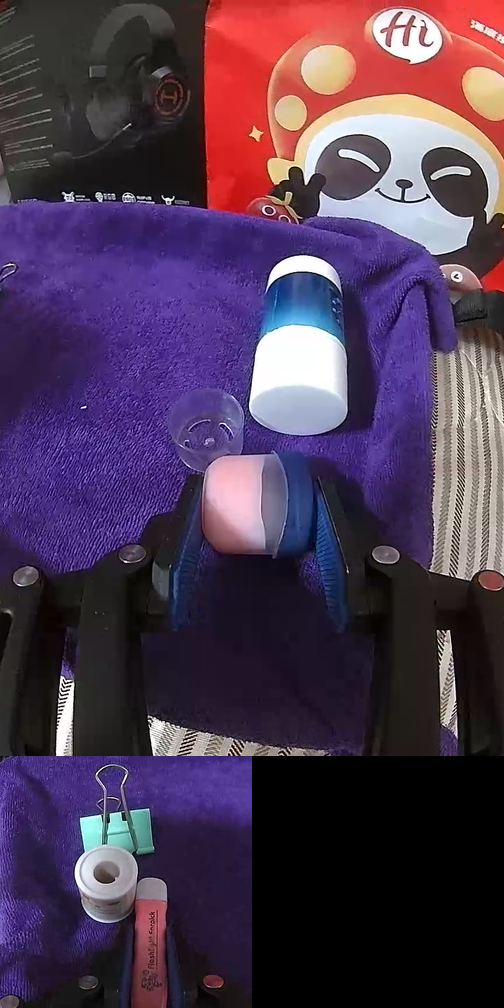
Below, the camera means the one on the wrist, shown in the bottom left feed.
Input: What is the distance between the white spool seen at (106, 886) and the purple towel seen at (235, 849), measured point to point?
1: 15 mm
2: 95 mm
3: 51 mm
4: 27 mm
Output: 2
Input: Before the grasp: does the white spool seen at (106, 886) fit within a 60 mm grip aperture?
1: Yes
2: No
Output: 1
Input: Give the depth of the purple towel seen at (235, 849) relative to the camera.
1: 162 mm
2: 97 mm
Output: 1
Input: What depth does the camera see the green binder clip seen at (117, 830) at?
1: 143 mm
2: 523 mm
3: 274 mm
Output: 1
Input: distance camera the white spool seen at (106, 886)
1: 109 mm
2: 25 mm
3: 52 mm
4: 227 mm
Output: 1
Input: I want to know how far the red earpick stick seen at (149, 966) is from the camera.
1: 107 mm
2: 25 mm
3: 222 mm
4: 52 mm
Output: 1
